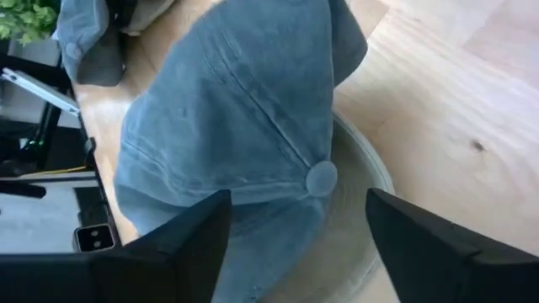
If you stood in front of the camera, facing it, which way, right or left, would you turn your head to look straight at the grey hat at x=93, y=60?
right
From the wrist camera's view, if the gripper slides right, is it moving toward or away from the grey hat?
away from
